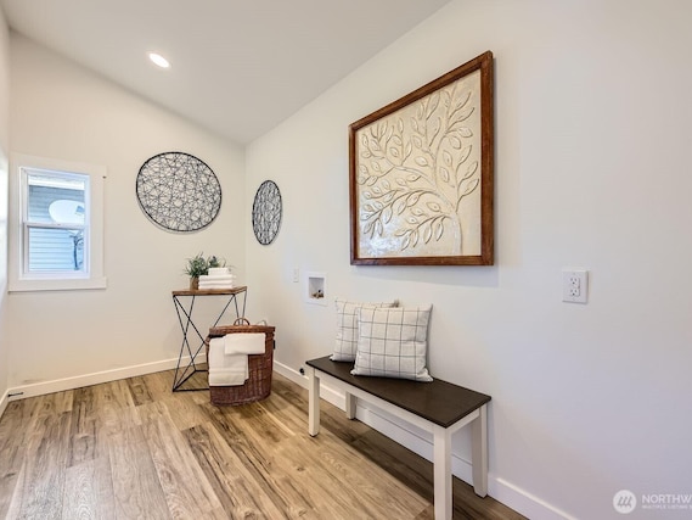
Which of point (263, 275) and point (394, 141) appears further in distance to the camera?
point (263, 275)

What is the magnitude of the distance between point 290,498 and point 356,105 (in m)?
2.37

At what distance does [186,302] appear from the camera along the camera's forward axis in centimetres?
335

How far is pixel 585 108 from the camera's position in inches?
49.3

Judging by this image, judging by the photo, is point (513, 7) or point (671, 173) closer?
point (671, 173)

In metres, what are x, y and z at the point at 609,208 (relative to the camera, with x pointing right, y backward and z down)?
(0.97, -1.20, -0.19)

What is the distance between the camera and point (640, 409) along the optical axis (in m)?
1.14

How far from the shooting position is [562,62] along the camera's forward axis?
131cm

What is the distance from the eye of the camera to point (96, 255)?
2869mm

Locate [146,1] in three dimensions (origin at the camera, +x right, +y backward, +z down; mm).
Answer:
(-1278, -2004, -1650)

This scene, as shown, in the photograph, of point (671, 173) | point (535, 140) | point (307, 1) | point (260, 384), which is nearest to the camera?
point (671, 173)

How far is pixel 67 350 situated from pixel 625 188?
395cm

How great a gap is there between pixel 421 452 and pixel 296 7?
266cm

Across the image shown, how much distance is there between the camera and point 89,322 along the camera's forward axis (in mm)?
2848

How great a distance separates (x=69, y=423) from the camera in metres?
2.17

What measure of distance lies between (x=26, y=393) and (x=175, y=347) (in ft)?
3.74

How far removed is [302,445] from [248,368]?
784 millimetres

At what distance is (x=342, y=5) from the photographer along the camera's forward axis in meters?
1.78

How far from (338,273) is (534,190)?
1415 millimetres

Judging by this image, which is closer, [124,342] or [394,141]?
[394,141]

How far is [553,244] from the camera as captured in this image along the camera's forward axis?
1333 mm

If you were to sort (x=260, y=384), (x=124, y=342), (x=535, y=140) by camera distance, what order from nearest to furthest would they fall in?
(x=535, y=140) → (x=260, y=384) → (x=124, y=342)

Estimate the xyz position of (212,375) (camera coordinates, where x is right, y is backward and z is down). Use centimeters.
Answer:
(-103, -242, 89)
